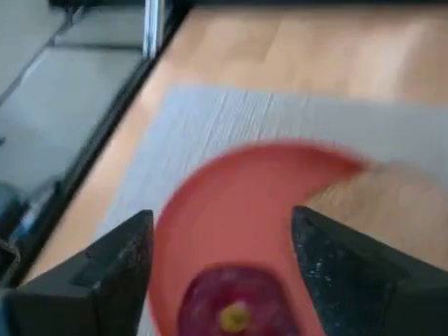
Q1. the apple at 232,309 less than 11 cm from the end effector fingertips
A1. yep

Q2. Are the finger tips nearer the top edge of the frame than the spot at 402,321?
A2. yep

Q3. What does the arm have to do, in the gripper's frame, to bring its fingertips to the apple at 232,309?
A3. right: 1.2 cm, down: 6.4 cm, forward: 2.8 cm

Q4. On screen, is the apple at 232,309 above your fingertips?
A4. nope

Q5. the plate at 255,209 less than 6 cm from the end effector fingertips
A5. nope

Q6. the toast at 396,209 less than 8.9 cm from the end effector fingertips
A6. nope

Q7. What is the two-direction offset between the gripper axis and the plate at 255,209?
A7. right: 4.5 cm, down: 6.3 cm

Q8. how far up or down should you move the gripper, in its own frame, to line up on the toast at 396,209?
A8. down: 3.8 cm

